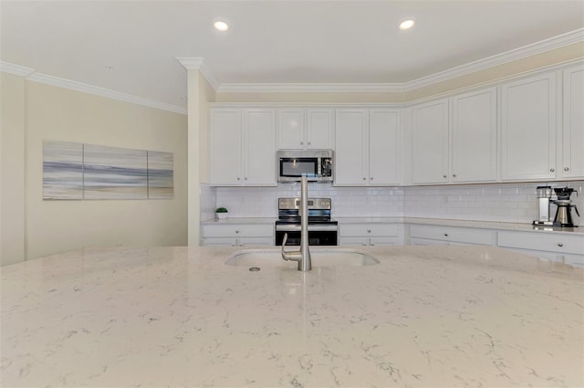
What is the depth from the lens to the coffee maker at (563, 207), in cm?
245.3
